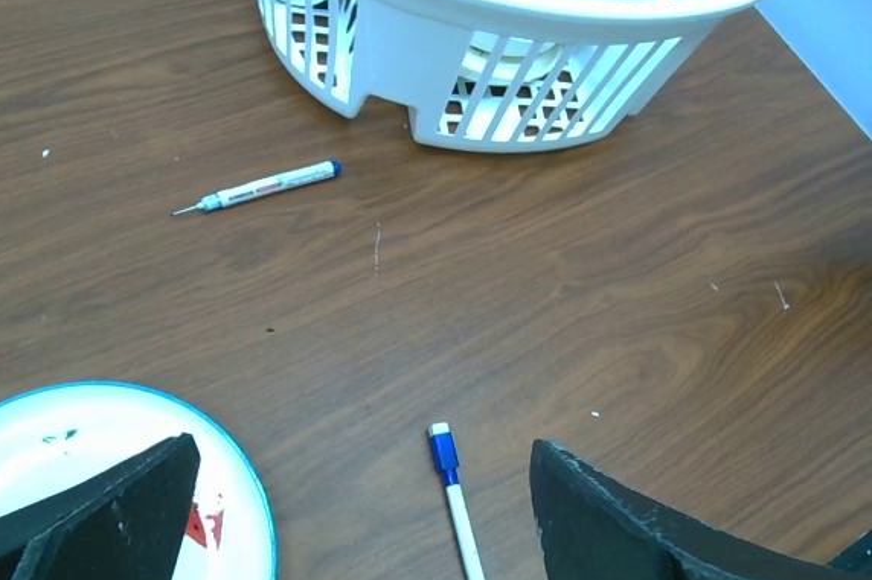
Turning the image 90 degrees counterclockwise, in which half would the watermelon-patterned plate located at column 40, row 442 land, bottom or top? bottom
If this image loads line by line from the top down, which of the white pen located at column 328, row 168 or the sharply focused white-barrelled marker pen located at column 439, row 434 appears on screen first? the white pen
